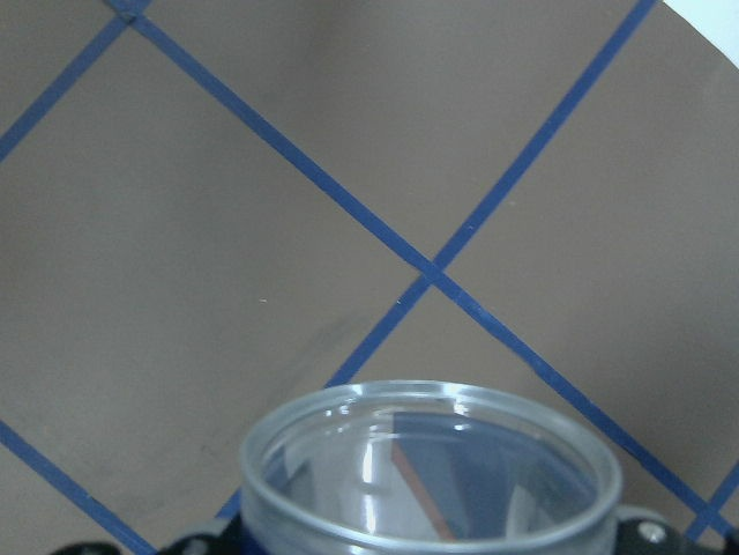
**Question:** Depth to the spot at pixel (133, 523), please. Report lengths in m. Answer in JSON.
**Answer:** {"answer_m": 0.317}

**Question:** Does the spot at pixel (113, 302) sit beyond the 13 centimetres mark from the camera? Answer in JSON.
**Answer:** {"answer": true}

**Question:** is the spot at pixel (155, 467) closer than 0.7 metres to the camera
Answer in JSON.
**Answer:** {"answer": true}

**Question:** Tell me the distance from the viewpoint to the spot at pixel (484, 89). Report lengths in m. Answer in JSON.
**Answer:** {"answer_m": 0.341}

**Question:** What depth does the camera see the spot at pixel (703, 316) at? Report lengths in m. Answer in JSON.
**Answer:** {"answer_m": 0.347}

